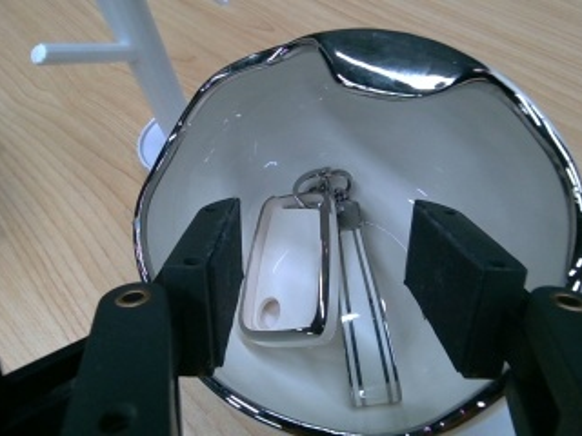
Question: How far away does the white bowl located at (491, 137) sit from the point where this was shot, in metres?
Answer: Somewhere near 0.120 m.

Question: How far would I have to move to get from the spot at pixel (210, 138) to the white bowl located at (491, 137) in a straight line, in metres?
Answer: 0.096 m or so.

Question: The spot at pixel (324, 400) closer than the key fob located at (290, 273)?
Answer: yes

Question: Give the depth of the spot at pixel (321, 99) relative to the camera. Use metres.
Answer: 0.153 m from the camera.

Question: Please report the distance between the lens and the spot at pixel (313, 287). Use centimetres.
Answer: 15.0 cm from the camera.

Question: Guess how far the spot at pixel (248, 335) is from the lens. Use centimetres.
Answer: Somewhere near 14.3 cm.

